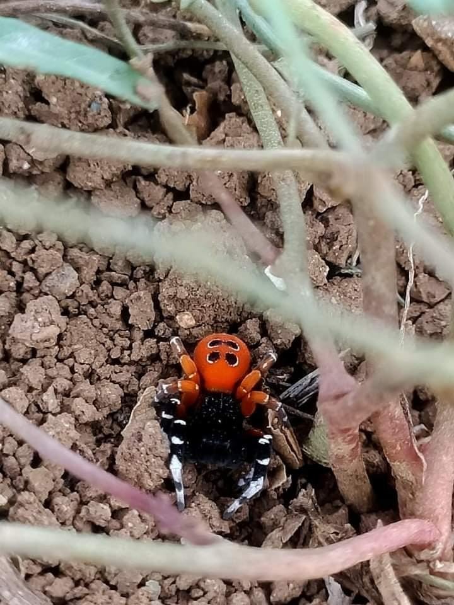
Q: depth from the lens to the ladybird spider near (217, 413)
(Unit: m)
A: Looks like 0.103 metres.
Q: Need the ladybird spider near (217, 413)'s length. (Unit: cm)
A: Estimated 1.7 centimetres.
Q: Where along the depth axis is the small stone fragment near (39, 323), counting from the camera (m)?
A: Approximately 0.094 metres.
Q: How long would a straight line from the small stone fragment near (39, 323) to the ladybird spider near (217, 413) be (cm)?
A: Straight line: 1.9 centimetres.
